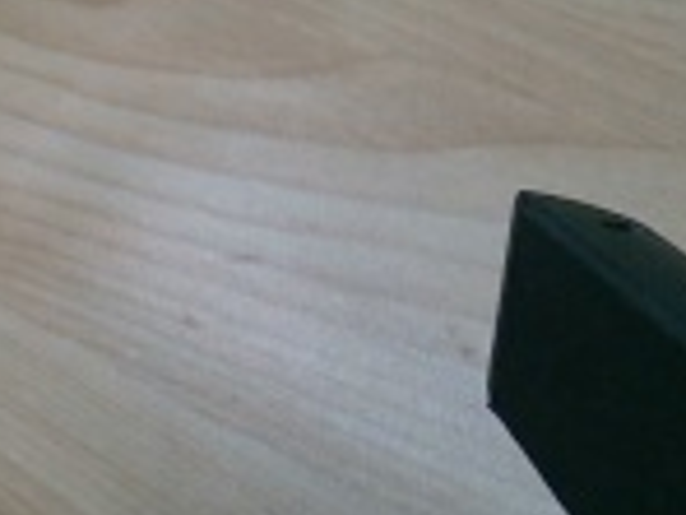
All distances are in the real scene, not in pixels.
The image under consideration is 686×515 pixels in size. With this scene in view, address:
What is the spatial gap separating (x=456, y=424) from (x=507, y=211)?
43 millimetres

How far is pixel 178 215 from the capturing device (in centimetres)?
19.1

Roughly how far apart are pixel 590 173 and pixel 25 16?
125 millimetres

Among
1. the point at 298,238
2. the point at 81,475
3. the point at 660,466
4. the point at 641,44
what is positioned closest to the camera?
the point at 660,466

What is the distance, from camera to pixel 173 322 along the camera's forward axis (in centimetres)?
18.0

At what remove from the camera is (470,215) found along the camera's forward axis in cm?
19.0

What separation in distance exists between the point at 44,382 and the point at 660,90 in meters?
0.127

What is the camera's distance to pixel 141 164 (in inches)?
7.79

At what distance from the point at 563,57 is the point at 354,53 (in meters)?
0.040

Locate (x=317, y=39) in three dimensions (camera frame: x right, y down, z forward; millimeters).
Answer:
(-6, -46, 213)

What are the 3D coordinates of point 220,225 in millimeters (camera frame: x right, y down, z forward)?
(-24, -6, 190)

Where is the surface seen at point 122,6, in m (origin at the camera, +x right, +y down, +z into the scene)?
(-0.049, -0.057, 0.221)

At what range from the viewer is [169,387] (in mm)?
173

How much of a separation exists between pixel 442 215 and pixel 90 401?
7.2 centimetres

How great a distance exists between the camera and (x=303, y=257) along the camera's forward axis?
7.34 inches

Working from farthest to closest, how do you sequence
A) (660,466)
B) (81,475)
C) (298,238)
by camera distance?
(298,238) → (81,475) → (660,466)

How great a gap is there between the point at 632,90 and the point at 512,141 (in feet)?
0.083

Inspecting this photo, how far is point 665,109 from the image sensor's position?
0.202m

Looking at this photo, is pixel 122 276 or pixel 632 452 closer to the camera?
pixel 632 452

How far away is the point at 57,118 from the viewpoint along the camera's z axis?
0.671 ft

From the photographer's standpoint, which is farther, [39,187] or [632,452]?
[39,187]

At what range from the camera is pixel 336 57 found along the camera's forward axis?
0.692 feet
